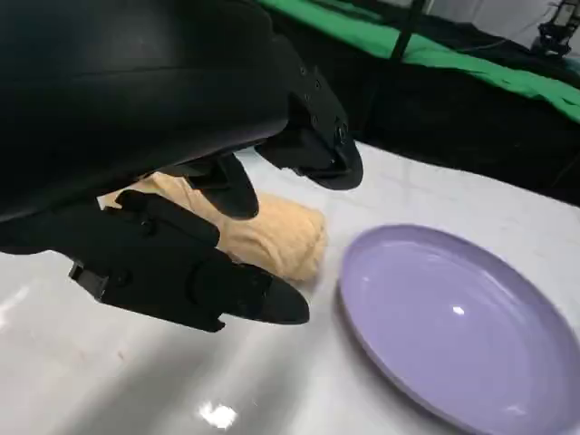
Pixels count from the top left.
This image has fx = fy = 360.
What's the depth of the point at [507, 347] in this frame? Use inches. 11.1 inches
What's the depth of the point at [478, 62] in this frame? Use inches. 29.5 inches
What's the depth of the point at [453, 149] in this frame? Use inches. 31.1 inches
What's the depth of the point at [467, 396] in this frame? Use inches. 9.4 inches
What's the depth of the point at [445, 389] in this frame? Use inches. 9.4 inches
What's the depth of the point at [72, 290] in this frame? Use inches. 9.6 inches
